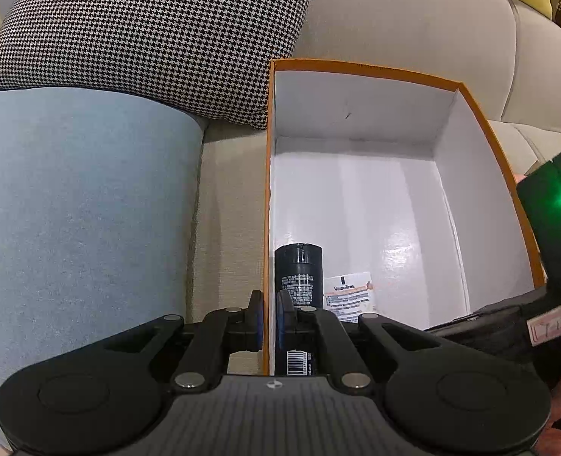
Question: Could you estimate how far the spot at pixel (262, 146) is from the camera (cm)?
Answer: Estimated at 35.4 cm.

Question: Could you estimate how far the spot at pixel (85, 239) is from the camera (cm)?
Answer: Estimated at 17.5 cm.

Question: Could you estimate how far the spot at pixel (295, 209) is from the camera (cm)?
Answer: Estimated at 30.1 cm.

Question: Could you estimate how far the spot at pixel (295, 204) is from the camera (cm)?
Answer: Estimated at 30.4 cm.

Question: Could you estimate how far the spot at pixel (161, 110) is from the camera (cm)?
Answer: Estimated at 29.4 cm.

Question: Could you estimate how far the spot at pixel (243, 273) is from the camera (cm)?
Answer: Estimated at 27.7 cm.

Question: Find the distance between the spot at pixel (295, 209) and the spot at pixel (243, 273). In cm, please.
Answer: About 8.6 cm apart.

